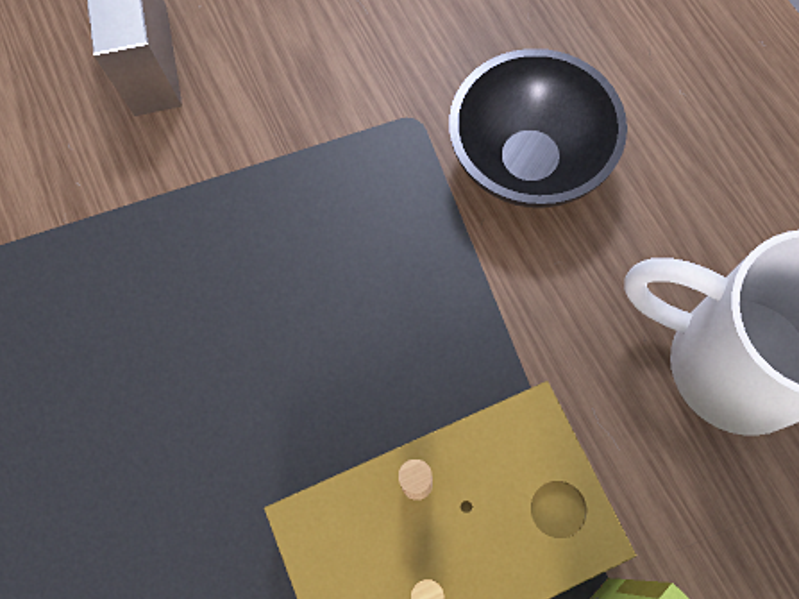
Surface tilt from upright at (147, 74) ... 0 deg
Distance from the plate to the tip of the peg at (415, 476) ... 3.1 cm
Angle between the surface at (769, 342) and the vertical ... 90 deg
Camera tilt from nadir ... 19 deg
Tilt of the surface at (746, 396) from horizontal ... 90 deg
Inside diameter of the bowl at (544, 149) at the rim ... 8.0 cm
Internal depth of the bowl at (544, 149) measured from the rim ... 3.2 cm
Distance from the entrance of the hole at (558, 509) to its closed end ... 0.5 cm
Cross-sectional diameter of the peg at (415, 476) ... 1.3 cm
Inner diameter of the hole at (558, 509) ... 2.4 cm
